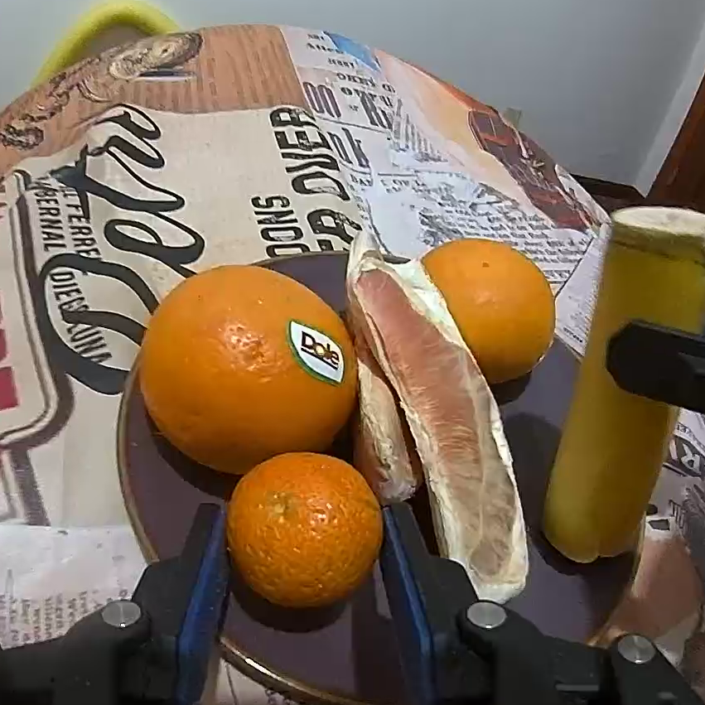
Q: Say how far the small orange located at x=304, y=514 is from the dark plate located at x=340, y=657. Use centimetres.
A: 4.8 centimetres
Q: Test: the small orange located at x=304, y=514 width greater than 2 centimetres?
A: yes
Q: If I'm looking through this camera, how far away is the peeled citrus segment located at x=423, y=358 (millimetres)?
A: 152 millimetres
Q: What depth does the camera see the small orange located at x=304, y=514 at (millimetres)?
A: 106 millimetres
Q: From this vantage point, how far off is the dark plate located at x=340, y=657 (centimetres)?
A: 12.1 centimetres
